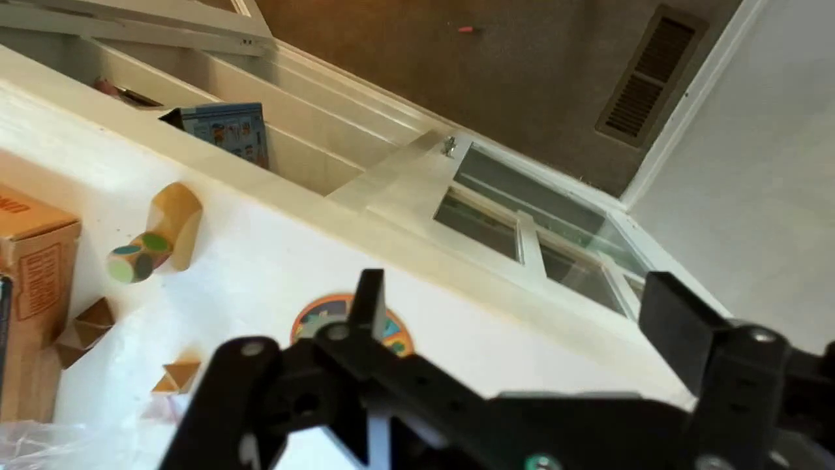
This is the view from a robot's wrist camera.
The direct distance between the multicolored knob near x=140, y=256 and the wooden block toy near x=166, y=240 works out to 2.9 cm.
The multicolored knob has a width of 2.4 cm.
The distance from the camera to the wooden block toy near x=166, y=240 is 32.6 cm.
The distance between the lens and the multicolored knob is 29.8 cm.
